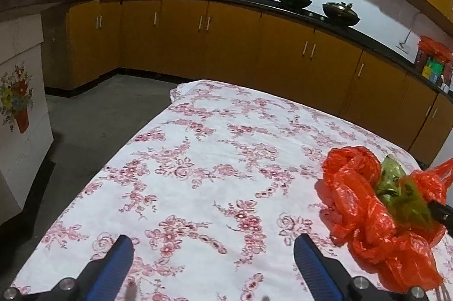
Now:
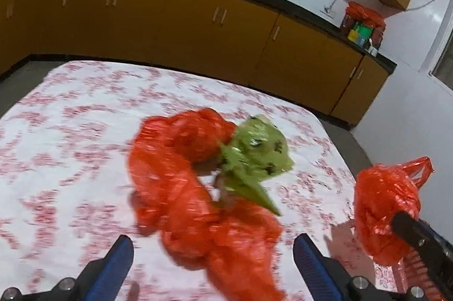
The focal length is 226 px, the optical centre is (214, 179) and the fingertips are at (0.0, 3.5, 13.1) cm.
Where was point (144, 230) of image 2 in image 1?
[336, 241]
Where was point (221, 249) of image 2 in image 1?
[399, 254]
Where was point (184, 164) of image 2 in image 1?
[371, 191]
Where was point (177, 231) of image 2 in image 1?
[374, 241]
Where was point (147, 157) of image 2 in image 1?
[349, 182]
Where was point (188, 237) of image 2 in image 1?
[383, 246]
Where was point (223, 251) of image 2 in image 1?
[400, 255]
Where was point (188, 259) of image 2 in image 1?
[371, 264]
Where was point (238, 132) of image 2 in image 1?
[383, 169]
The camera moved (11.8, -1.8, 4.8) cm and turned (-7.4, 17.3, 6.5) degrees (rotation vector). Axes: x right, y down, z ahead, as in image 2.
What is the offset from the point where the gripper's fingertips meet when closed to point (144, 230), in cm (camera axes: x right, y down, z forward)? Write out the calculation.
In image 1: (336, 241)
Lens distortion: too large to triangulate
Depth by eye ≈ 17.5 cm
Right of the camera ≈ -5.7 cm
Down from the camera ≈ 4.1 cm
Offset = (right, down, depth) - fingertips = (-5.7, 4.1, 17.5) - (0.0, 3.5, 13.1) = (-5.7, 0.6, 4.4) cm
If I closed now, would that point be between the fingertips? no
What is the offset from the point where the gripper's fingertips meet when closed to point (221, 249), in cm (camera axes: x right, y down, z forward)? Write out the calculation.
In image 1: (399, 254)
Lens distortion: too large to triangulate
Depth by eye ≈ 14.3 cm
Right of the camera ≈ 0.4 cm
Down from the camera ≈ 4.6 cm
Offset = (right, down, depth) - fingertips = (0.4, 4.6, 14.3) - (0.0, 3.5, 13.1) = (0.4, 1.1, 1.2) cm
If I closed now, would that point be between the fingertips? maybe
